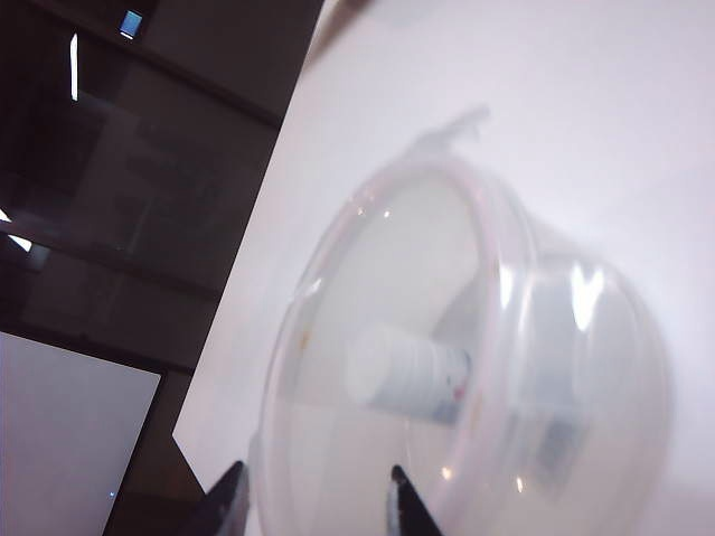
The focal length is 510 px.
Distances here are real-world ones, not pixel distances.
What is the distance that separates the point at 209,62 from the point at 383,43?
96.04 inches

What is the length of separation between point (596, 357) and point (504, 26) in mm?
237

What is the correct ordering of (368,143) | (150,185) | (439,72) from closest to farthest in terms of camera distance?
(439,72) → (368,143) → (150,185)

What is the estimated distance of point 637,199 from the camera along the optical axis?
0.644 feet

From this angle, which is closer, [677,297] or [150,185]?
[677,297]

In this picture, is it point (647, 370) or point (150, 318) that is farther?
point (150, 318)

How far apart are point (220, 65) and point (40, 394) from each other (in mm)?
2005

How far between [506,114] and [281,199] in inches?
17.21

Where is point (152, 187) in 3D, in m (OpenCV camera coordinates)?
(-1.001, -0.394, 2.511)

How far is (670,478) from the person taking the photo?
153 mm

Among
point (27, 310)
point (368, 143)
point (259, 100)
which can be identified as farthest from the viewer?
point (259, 100)

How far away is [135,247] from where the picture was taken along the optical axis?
2453 mm

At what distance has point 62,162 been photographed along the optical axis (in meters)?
2.353

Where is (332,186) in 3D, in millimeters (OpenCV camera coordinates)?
(-25, -84, 521)

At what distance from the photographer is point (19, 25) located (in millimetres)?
2332

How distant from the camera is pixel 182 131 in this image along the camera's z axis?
2595 mm

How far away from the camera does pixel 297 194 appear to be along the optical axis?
631mm

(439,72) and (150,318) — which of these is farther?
(150,318)

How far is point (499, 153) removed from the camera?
0.287 metres

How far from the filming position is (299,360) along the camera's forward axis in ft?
0.805

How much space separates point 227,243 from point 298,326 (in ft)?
8.210

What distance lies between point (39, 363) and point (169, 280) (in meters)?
1.279

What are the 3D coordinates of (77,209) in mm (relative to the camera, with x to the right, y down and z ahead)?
(-1281, -267, 2359)
